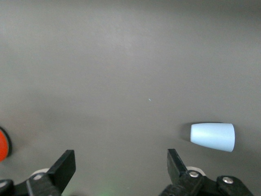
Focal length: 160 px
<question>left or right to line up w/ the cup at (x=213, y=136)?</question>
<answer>Right</answer>
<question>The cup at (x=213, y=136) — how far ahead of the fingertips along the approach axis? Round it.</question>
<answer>10in</answer>
